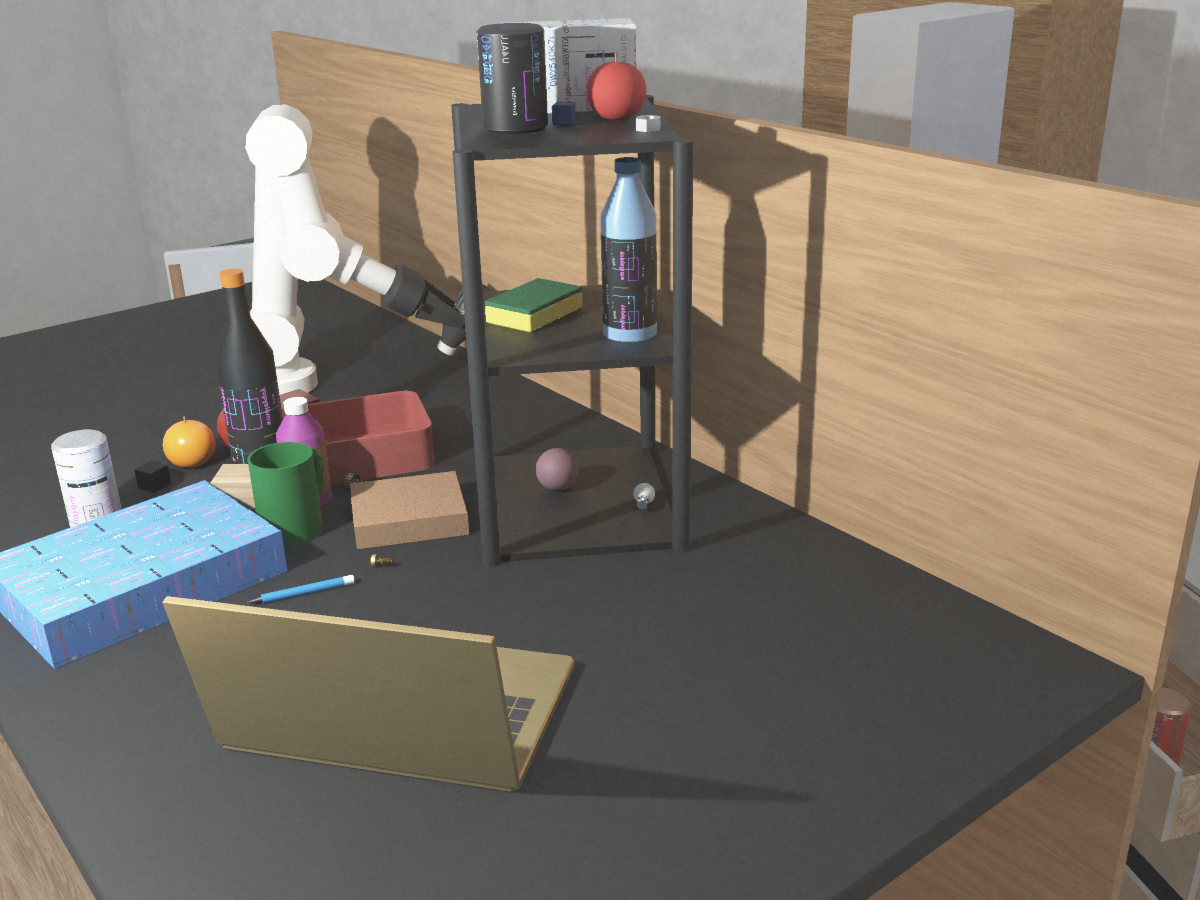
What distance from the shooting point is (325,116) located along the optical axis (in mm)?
2363

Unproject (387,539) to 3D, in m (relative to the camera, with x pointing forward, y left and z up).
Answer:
(1.559, 0.267, -0.112)

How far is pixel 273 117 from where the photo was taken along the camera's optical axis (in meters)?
1.816

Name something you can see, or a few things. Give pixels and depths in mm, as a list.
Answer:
- ball (557, 469): 1630 mm
- nut (648, 123): 1366 mm

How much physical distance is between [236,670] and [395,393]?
2.555 feet

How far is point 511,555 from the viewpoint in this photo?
1.517m

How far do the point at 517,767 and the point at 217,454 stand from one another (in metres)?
0.870

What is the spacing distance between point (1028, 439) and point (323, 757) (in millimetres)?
785

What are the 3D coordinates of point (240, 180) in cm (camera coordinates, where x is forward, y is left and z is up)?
(461.2, 133.4, 100.0)

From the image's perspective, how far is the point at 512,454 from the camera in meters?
1.795

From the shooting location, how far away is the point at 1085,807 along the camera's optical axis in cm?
138.7

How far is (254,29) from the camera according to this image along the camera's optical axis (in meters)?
4.302

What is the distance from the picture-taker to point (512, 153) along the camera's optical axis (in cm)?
131.0

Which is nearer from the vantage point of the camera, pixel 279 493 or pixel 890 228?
pixel 890 228

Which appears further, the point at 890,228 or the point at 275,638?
the point at 890,228

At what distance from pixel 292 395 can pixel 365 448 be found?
0.220 meters

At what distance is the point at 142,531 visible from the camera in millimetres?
1491

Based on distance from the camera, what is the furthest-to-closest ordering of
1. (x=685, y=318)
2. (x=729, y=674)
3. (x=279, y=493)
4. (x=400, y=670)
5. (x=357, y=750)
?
1. (x=279, y=493)
2. (x=685, y=318)
3. (x=729, y=674)
4. (x=357, y=750)
5. (x=400, y=670)
